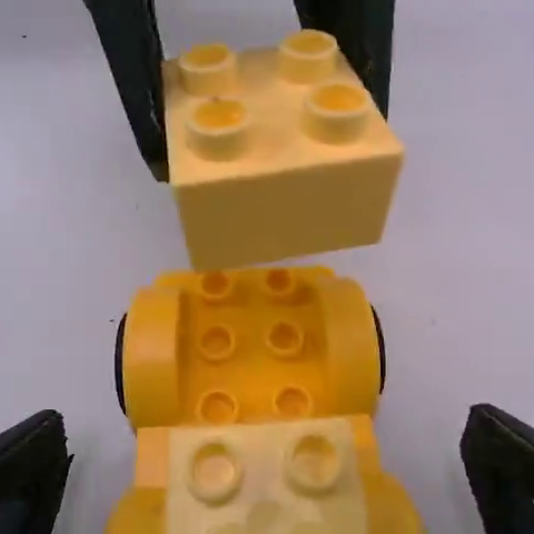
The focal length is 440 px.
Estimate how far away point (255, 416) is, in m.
0.09
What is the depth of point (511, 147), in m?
0.19
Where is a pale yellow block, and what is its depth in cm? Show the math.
Pixel: (276, 477)
Edge pixels: (169, 476), (359, 476)
Size in the image = 359 - 169 = 190 px
Real size ~ 3.1 cm
Distance from the camera = focal length * real size / size in the image = 440 * 3.1 / 190 = 7.2 cm
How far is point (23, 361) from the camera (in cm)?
12.4
